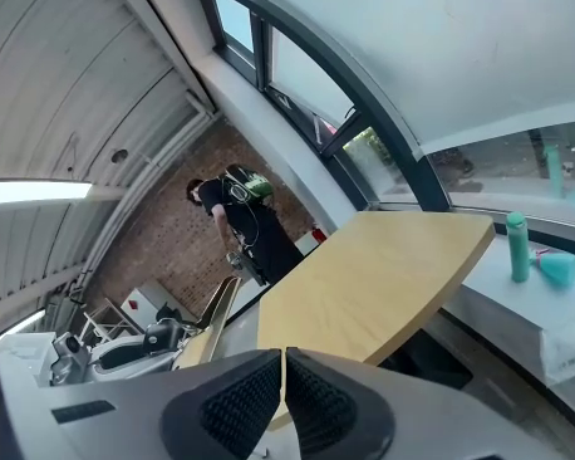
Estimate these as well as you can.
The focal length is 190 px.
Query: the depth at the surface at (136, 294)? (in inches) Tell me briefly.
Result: The surface at (136, 294) is at a depth of 90.5 in.
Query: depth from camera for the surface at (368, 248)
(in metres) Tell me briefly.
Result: The depth of the surface at (368, 248) is 0.539 m.
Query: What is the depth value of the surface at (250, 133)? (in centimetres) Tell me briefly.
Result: The surface at (250, 133) has a depth from the camera of 217.0 cm.
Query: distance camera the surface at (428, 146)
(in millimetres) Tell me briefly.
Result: Seen from the camera, the surface at (428, 146) lies at a depth of 738 mm.
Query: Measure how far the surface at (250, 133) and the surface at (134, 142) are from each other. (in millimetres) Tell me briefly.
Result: The Euclidean distance from the surface at (250, 133) to the surface at (134, 142) measures 1647 mm.
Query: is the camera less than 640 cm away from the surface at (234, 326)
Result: Yes
